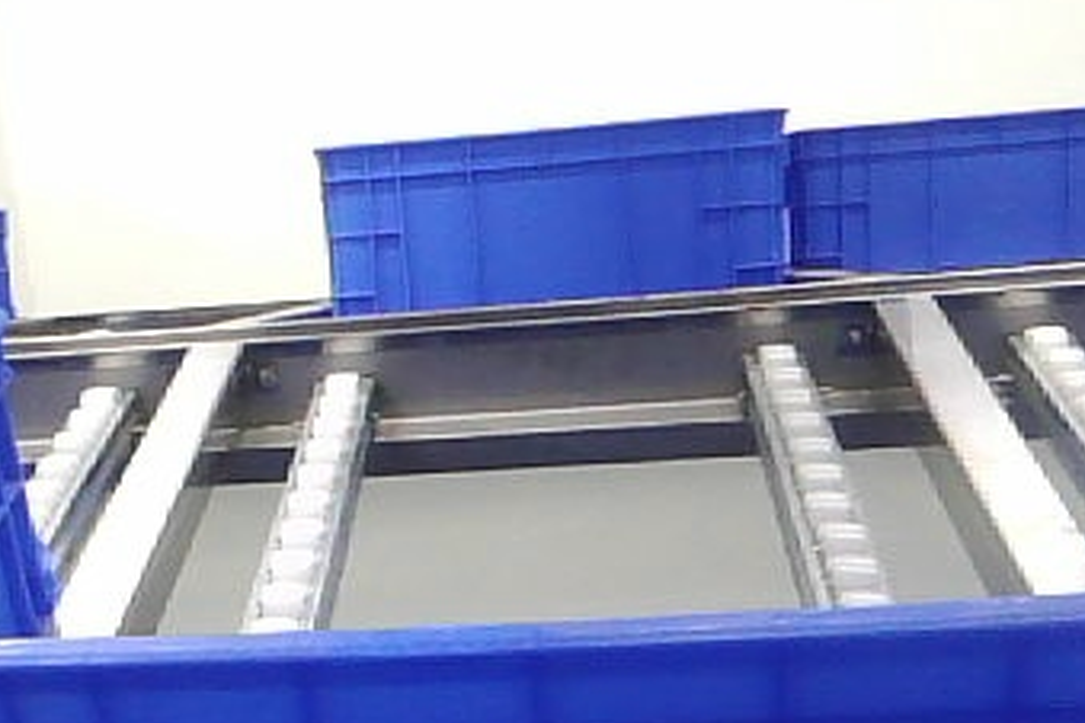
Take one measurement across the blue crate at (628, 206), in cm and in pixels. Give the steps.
Real size ≈ 40.3 cm
Edges: (326, 235), (782, 196)
Size in the image = √((782 - 326)² + (235 - 196)²) = 458 px
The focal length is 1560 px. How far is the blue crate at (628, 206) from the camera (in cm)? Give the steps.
Depth = focal length · real size / size in the image = 1560 · 40.3 / 458 = 137.3 cm
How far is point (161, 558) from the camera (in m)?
0.857
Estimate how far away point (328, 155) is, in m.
1.395
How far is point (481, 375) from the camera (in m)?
1.087
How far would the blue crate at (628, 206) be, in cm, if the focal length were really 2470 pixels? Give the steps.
Depth = focal length · real size / size in the image = 2470 · 40.3 / 458 = 217.3 cm
